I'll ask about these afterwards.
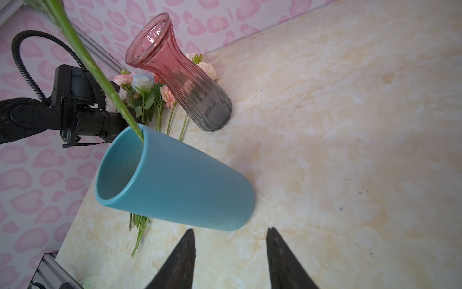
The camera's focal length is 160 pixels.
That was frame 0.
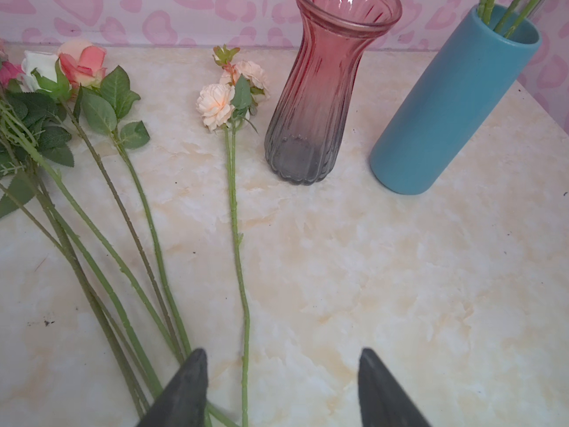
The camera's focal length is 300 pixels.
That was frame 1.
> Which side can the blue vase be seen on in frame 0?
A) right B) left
B
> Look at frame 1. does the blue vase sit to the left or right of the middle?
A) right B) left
A
